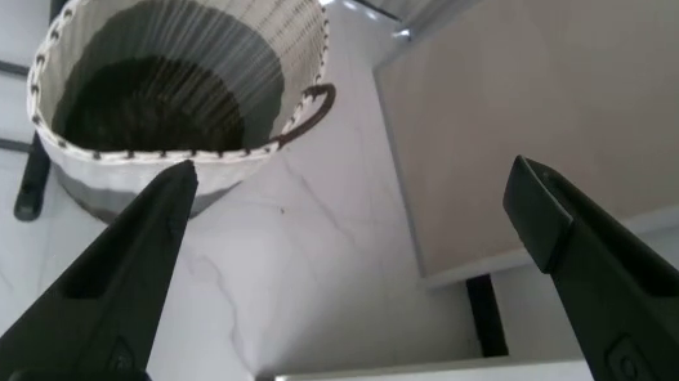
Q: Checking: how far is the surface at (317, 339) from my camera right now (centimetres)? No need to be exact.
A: around 100 centimetres
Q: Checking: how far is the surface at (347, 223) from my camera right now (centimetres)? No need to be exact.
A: around 119 centimetres
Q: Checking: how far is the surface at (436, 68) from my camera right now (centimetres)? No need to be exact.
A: around 133 centimetres
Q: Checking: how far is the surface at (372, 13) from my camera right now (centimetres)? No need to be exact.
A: around 166 centimetres
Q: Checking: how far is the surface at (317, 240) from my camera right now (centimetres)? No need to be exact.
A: around 110 centimetres
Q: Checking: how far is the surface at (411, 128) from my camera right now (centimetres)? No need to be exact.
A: around 138 centimetres
